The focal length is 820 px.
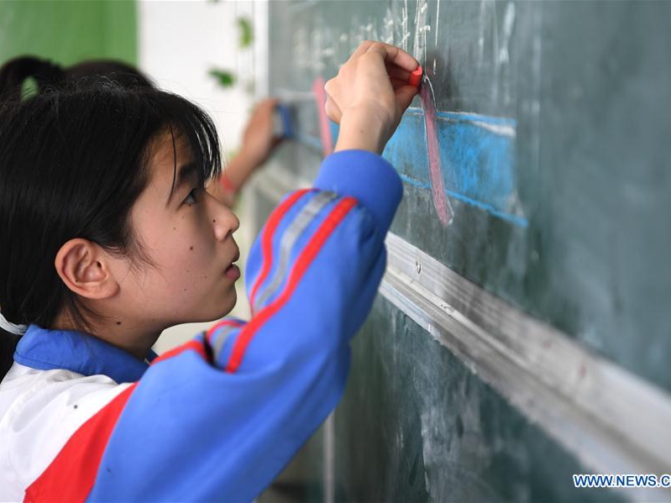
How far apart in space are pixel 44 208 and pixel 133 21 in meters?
1.86

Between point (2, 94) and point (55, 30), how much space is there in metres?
1.02

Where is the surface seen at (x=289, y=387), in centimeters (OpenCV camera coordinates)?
(-3, 9, 56)

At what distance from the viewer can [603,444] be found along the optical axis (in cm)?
45

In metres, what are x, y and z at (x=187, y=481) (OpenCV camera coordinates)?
(-0.11, 0.17, 0.60)

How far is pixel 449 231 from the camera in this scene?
687 millimetres

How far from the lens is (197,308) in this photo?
812 millimetres

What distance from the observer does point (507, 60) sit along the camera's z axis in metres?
0.55

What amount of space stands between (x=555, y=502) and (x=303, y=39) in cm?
112

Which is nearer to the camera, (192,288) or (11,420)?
(11,420)

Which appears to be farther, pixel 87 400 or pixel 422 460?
pixel 422 460

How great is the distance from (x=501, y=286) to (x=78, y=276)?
415 mm

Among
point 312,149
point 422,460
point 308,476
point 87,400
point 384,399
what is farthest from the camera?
point 308,476

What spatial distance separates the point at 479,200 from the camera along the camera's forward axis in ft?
2.01

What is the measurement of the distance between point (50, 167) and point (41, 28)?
5.81 ft

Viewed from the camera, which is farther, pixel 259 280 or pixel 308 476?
pixel 308 476

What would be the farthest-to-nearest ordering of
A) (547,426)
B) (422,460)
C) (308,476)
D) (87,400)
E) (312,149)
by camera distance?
(308,476), (312,149), (422,460), (87,400), (547,426)

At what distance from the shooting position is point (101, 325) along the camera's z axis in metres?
0.84

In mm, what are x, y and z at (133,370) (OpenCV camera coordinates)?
(-208, 123, 843)

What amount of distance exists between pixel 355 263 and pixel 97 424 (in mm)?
239

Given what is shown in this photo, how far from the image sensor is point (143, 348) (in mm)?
897

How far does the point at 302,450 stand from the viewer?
176 centimetres

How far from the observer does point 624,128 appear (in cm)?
42
